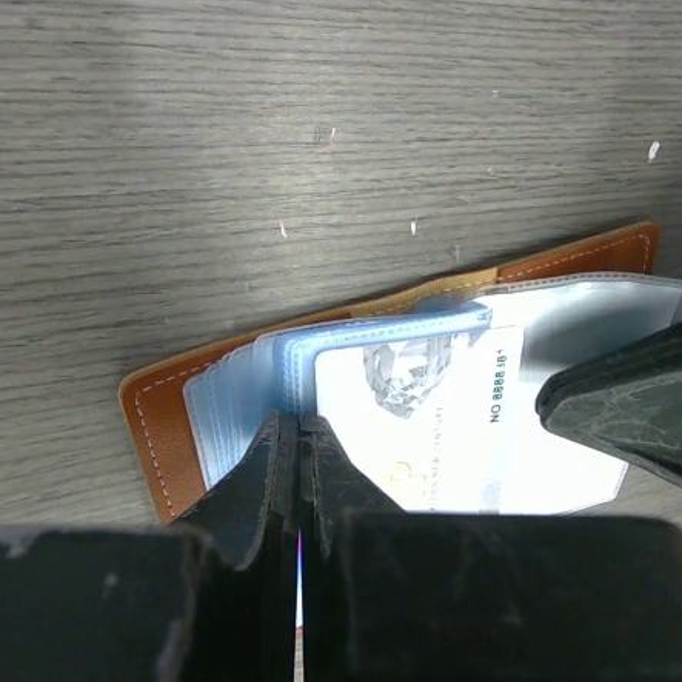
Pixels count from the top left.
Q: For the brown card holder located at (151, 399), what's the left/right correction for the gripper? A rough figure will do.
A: From here, 3 cm to the left.
